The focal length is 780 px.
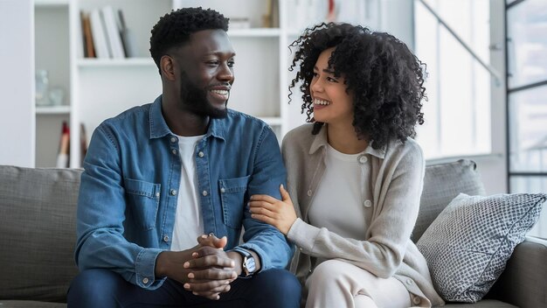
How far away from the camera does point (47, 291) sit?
2293mm

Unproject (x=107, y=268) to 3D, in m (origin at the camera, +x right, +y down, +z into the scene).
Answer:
(-0.40, 0.27, 1.88)

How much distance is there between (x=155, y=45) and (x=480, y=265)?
3.66 feet

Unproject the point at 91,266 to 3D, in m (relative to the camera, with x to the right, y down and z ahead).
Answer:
(-0.44, 0.27, 1.90)

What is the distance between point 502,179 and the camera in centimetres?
384

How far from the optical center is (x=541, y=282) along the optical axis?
2.09m

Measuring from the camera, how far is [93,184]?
6.61 ft

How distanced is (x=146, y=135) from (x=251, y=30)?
2294 mm

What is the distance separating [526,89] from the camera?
359 centimetres

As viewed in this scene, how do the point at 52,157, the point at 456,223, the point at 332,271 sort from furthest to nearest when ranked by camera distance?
the point at 52,157 → the point at 456,223 → the point at 332,271

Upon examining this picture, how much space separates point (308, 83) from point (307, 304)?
0.71m

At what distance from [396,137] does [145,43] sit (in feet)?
8.46

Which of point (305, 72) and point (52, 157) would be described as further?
point (52, 157)

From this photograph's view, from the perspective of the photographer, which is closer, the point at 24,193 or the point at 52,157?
the point at 24,193

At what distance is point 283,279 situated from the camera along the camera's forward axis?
6.03 feet

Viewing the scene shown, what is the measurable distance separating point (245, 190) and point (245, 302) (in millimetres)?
354

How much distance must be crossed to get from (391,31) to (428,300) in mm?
2781

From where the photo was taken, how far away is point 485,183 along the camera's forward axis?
12.8 ft

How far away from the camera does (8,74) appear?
3469 mm

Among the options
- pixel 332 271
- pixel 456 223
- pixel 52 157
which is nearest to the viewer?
pixel 332 271

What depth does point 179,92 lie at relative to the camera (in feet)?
7.17

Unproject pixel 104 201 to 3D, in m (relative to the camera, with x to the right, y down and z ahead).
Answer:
(-0.43, 0.12, 2.00)

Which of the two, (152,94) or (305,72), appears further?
(152,94)
